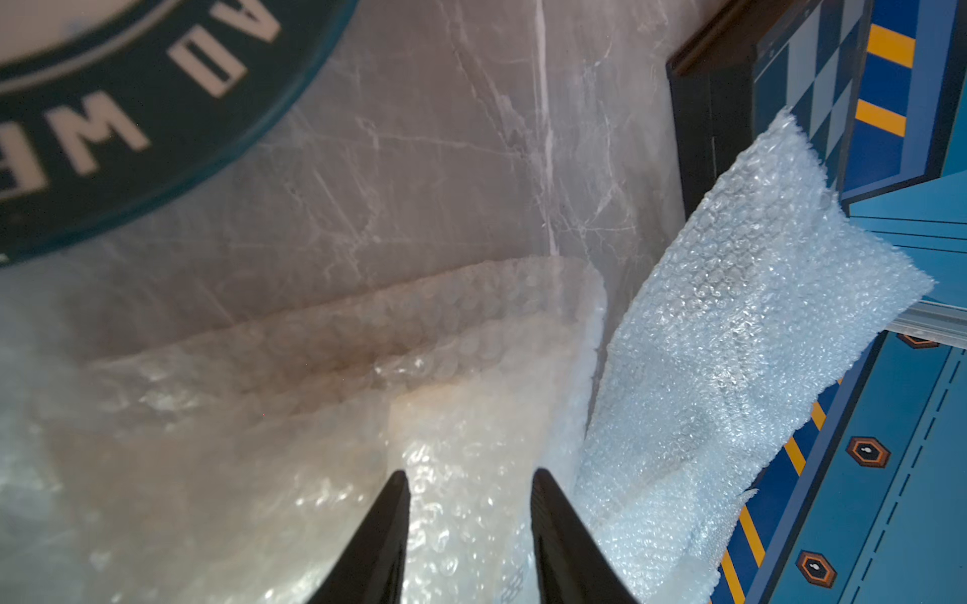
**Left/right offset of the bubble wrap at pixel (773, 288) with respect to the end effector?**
Right by 7.8 inches

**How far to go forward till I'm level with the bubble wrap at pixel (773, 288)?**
About 5.5 inches

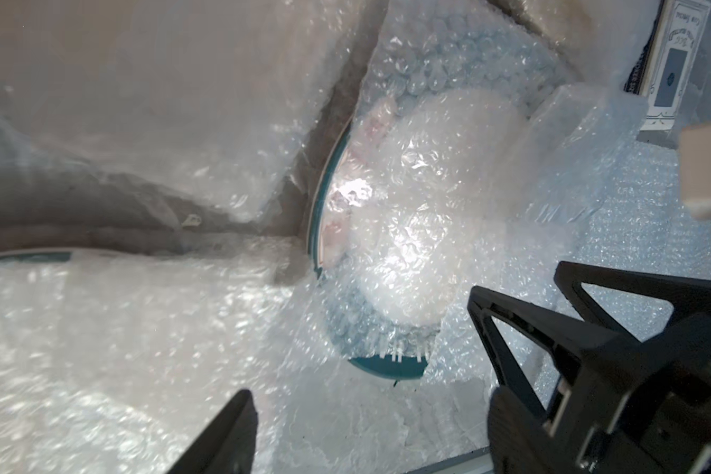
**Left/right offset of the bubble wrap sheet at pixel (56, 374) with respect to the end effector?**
Left by 4.5 inches

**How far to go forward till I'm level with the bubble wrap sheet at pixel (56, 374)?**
About 1.0 inches

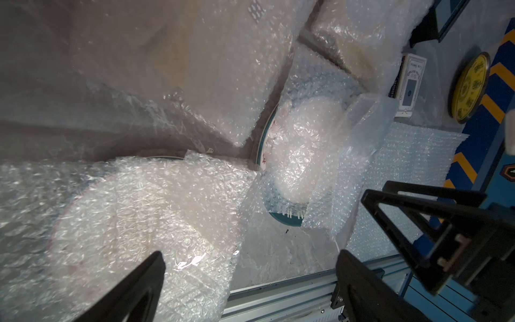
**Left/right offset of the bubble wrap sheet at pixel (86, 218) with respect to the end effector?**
Left by 5.1 inches

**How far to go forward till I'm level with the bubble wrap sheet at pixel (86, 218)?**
About 1.8 inches

